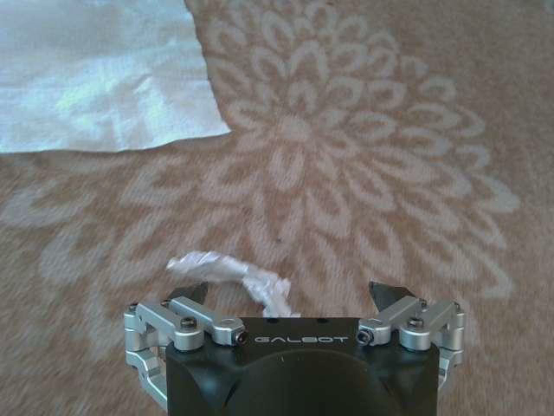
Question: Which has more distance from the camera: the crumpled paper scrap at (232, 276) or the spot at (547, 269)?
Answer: spot at (547, 269)

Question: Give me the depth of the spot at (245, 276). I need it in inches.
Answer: 9.6

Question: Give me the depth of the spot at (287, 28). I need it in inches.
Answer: 15.3

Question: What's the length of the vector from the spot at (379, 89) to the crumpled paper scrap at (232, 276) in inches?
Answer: 10.7

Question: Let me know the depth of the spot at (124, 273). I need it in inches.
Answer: 8.9

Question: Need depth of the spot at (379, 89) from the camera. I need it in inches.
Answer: 14.9

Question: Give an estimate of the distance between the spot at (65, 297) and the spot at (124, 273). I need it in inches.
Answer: 1.4

